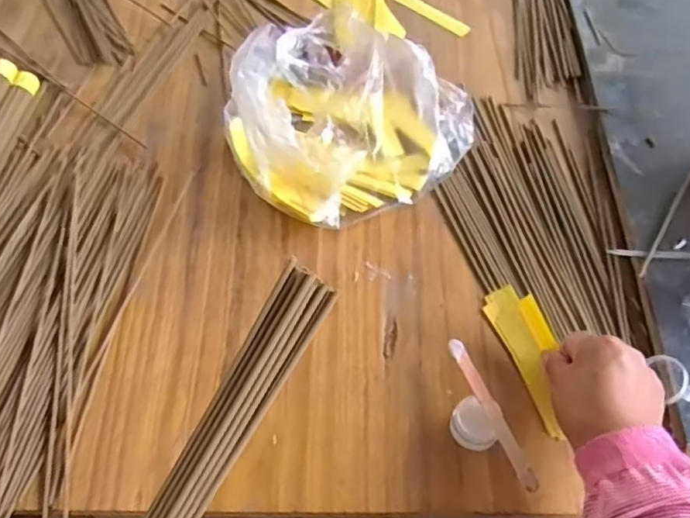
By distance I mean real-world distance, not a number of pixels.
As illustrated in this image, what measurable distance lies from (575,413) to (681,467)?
0.226ft

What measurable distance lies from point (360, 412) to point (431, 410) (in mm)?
55

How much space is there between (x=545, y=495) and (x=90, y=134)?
20.92 inches

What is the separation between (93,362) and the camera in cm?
47.7

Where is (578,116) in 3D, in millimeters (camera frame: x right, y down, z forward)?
(240, -144, 630)

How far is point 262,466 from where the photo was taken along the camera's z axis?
432 mm

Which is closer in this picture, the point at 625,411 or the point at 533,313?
the point at 625,411

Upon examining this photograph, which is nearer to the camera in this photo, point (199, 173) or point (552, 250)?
point (552, 250)

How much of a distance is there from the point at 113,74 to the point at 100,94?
0.035 metres

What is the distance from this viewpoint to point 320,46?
0.662 m

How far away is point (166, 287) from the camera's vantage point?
1.724 ft

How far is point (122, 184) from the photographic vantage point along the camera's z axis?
0.577 m

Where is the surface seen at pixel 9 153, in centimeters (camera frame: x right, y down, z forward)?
(-32.5, -10.0, 60.1)

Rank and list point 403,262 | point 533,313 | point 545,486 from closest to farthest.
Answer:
point 545,486 < point 533,313 < point 403,262

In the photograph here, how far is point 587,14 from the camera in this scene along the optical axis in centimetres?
70.0

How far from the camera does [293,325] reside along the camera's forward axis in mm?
254

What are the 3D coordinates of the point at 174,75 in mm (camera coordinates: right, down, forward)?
(-186, -198, 683)

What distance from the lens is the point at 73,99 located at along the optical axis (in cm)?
65.3

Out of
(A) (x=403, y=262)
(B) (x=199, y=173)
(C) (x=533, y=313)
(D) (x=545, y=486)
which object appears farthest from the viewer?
(B) (x=199, y=173)

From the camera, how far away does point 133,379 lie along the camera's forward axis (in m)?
0.478

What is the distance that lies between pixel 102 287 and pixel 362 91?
29.8cm

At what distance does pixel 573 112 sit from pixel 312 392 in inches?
15.80

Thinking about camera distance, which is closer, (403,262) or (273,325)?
(273,325)
